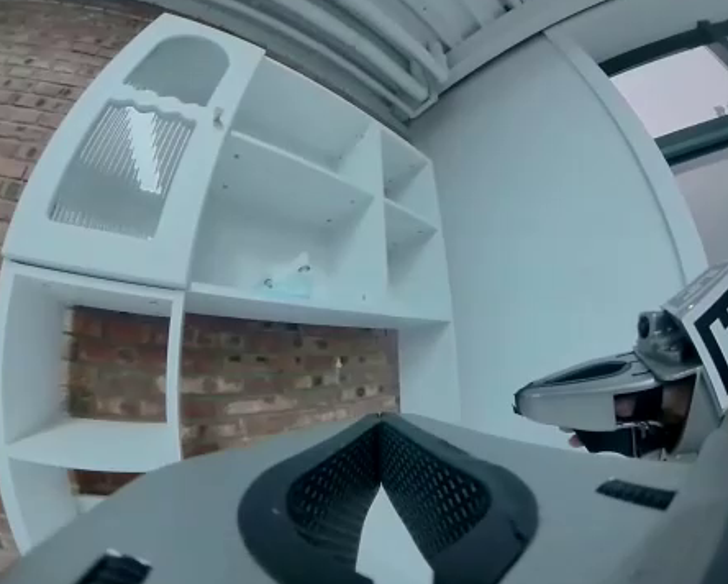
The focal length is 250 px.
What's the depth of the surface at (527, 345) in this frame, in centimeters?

77.3 centimeters

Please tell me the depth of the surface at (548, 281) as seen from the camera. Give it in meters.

0.748 meters

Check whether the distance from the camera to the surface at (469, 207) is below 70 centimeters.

nope

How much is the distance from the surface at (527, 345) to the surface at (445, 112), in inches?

53.2 inches

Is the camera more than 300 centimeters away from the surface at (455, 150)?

nope

